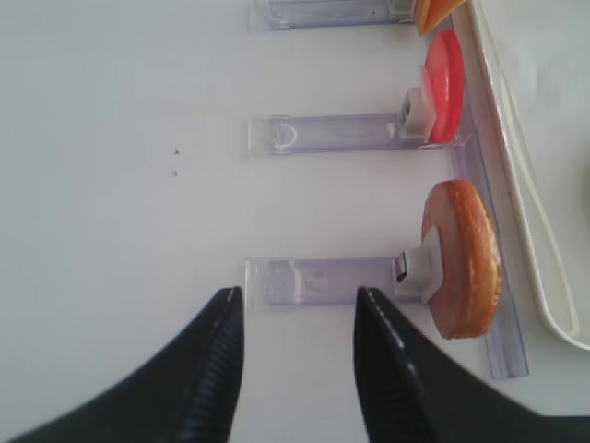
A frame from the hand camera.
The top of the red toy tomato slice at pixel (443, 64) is 0.082 m above the table.
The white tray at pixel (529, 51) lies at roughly 0.408 m from the camera.
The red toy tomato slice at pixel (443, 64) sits 0.315 m from the camera.
